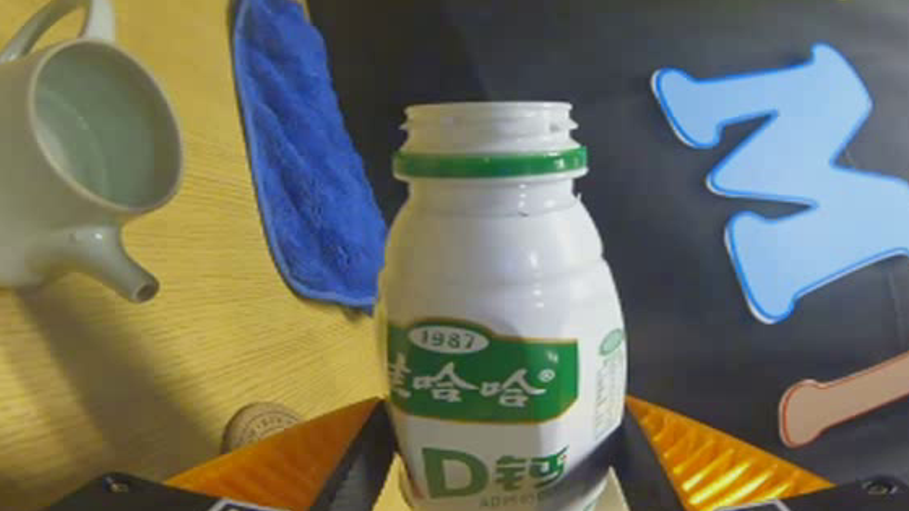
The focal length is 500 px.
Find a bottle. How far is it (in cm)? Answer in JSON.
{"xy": [499, 291], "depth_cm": 9.6}
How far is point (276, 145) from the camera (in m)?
0.31
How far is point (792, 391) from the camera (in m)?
0.48
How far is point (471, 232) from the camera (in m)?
0.10
